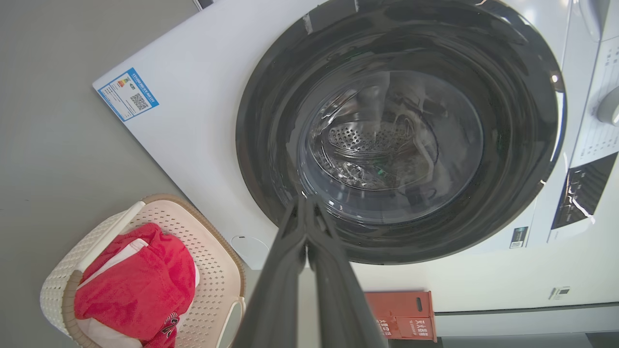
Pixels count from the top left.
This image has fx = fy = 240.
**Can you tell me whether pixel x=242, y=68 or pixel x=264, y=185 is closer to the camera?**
pixel x=242, y=68

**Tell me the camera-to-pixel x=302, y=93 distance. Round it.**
36 cm

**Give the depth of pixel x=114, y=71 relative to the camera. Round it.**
42 cm

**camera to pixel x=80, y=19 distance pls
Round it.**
46 cm

